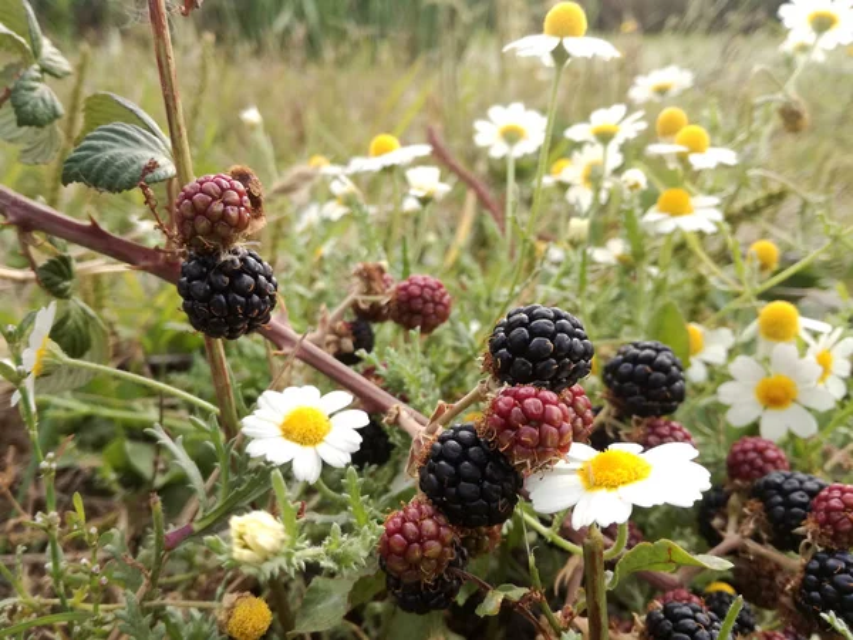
Estimate, in the real 3D scene, the distance from pixel (x=249, y=484) to the green leaf near (x=663, y=561).
approximately 6.2 centimetres
distance from camera to the green flower stem near (x=142, y=383)?
approximately 18.1 centimetres
camera to the chamomile flower near (x=619, y=481) distance pls
approximately 16.2 centimetres
Depth reading at the yellow flower center near (x=613, y=470)?
approximately 16.3 centimetres
